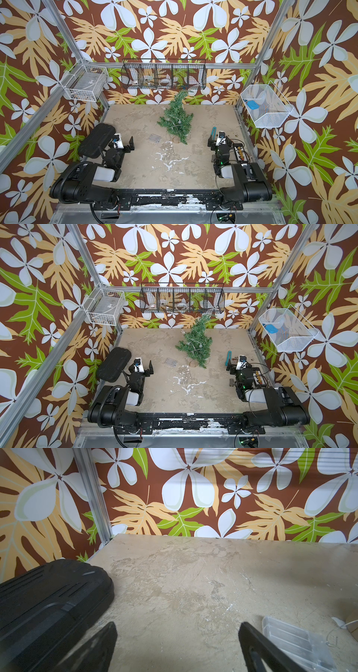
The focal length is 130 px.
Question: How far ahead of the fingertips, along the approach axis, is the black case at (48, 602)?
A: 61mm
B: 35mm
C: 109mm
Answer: A: 61mm

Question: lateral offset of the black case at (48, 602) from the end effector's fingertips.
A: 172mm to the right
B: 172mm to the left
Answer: B: 172mm to the left

